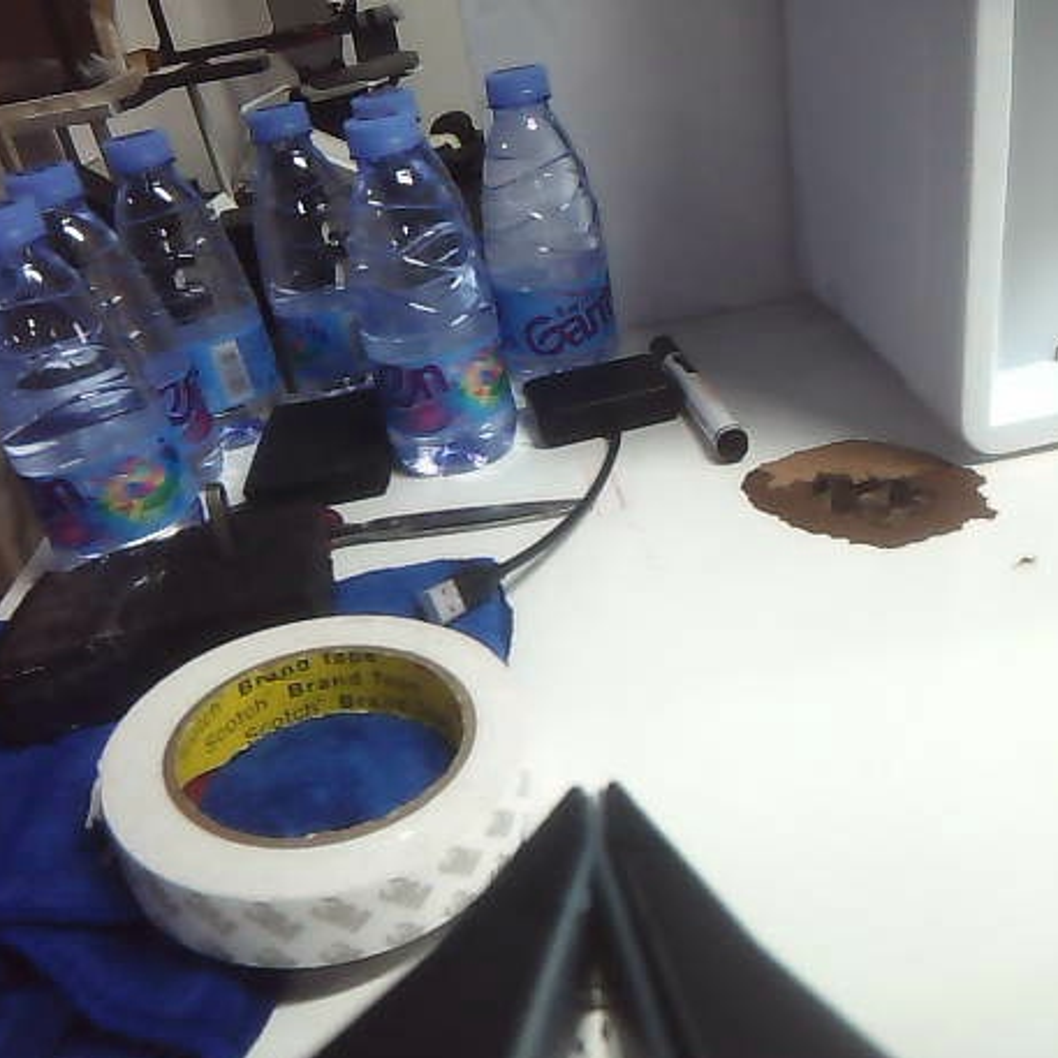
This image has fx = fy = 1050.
With two side-by-side cameras at this spot, which would have the smaller pixel offset between views: the tape roll seen at 332,897 or the bottle seen at 86,434?
(1) the tape roll
(2) the bottle

2

Which of the tape roll seen at 332,897 or the bottle seen at 86,434 would a right-to-left scan of the image pass over second?
(1) the tape roll
(2) the bottle

2

With the photo rotated by two full turns, is the tape roll seen at 332,897 to the right or left of the bottle seen at 86,434?
(1) left
(2) right

2

If you spun the picture half a turn, which of the bottle seen at 86,434 or the tape roll seen at 332,897 would sit higher in the frame?
(1) the tape roll
(2) the bottle

1

If pixels are streamed from the bottom row upward, does the bottle seen at 86,434 arrive after the tape roll seen at 332,897?
(1) no
(2) yes

2

